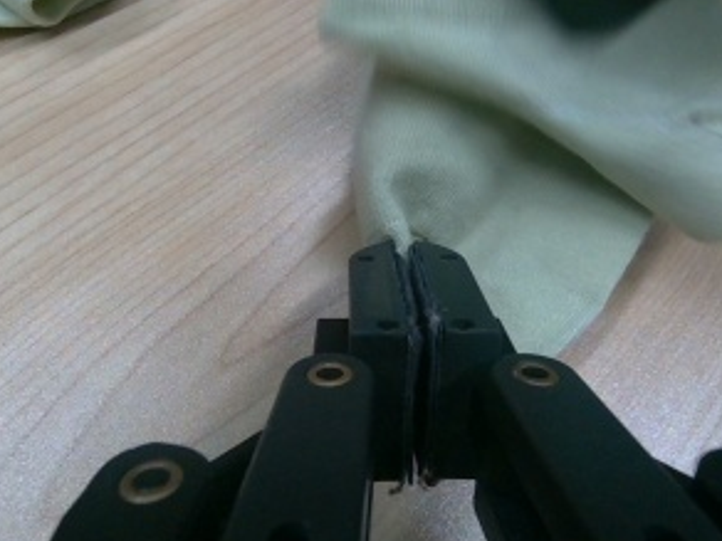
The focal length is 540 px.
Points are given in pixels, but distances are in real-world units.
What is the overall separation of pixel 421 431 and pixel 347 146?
81mm

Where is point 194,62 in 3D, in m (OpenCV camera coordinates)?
(-0.046, -0.057, 0.145)

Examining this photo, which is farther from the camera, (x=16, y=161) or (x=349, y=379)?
(x=16, y=161)

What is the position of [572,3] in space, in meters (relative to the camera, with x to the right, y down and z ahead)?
(0.035, -0.045, 0.090)

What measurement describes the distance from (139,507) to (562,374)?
0.052 metres

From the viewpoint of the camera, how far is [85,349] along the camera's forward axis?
0.106m

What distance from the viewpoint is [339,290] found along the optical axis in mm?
117

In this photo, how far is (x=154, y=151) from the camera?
0.130 meters

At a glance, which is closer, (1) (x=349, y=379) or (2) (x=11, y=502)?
(1) (x=349, y=379)

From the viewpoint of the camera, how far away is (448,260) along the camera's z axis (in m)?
0.092

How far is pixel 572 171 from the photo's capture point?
0.113 meters

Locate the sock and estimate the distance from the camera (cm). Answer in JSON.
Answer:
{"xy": [520, 211], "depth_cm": 11.0}

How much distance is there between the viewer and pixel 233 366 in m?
0.107

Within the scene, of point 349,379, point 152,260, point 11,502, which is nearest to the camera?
point 349,379

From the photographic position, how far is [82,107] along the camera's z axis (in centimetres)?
13.5

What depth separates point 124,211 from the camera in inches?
4.78

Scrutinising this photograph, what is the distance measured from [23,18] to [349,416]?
5.55 inches

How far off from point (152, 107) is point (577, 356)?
11.7cm
